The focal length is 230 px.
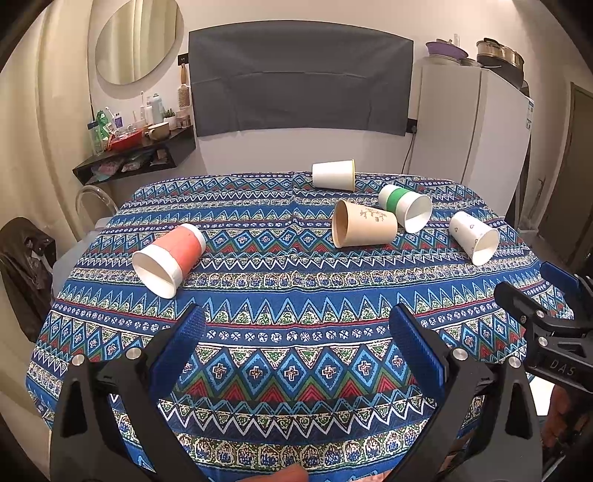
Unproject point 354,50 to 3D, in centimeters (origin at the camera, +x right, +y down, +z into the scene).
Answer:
(29.7, -95.7, 81.9)

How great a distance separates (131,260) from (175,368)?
331 millimetres

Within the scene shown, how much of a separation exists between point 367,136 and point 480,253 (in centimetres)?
100.6

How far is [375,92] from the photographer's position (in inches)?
38.01

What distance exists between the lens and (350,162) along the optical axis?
1.510 ft

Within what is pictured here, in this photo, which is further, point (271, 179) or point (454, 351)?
point (271, 179)

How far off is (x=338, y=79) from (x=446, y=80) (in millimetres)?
561

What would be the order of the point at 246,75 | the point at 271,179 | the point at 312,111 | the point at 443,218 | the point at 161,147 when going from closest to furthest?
1. the point at 443,218
2. the point at 271,179
3. the point at 161,147
4. the point at 246,75
5. the point at 312,111

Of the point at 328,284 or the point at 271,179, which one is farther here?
the point at 271,179

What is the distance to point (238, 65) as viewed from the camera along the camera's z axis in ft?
2.74

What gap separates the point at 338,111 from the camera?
102.9 centimetres

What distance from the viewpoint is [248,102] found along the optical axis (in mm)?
968

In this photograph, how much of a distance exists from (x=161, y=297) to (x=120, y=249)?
0.17 metres

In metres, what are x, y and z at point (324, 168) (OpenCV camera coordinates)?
(0.061, -0.158, 0.472)

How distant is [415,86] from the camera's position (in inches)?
36.90

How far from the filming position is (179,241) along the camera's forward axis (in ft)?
0.87

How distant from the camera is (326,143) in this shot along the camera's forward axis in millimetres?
1143

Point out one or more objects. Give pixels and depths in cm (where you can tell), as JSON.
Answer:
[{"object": "orange cup", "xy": [169, 254], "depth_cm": 24.0}, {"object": "dark jacket", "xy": [26, 267]}, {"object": "green-banded cup", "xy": [406, 211], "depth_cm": 34.7}, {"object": "dark wall shelf", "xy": [137, 156], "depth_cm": 83.4}, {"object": "white printed cup", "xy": [474, 235], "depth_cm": 29.0}, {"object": "plain white cup", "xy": [334, 174], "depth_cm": 46.7}]
